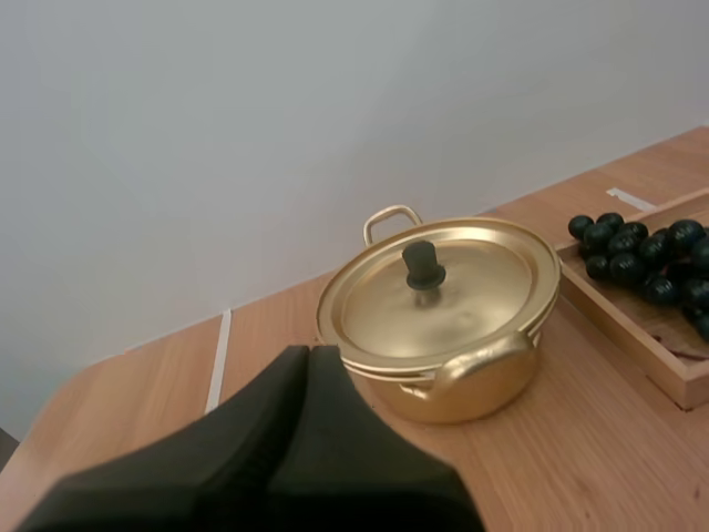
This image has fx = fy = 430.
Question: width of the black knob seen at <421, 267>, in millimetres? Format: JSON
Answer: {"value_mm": 21}

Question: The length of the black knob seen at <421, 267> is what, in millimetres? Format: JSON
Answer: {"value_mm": 34}

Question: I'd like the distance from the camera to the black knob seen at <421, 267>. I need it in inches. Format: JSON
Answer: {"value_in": 11.4}

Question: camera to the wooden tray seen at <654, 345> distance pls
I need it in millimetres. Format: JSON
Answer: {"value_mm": 257}

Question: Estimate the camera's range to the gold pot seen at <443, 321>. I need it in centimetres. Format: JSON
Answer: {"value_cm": 26.5}

